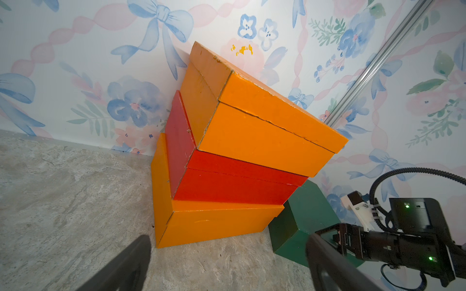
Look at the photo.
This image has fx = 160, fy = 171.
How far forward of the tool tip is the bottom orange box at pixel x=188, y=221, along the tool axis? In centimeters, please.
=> 16.6 centimeters.
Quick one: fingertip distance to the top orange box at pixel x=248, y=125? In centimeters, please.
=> 18.0 centimeters.
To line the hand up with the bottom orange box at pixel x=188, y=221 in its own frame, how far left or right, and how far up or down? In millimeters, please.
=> 82 millimeters to the left, 180 millimeters down.
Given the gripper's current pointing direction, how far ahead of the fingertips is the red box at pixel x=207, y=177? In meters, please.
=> 0.183 meters.
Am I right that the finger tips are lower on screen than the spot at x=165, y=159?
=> Yes.
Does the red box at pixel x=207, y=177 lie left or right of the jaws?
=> Left.
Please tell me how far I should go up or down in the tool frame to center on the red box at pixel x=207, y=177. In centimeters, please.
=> 9.2 centimeters down.
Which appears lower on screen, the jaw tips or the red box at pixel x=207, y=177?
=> The jaw tips.
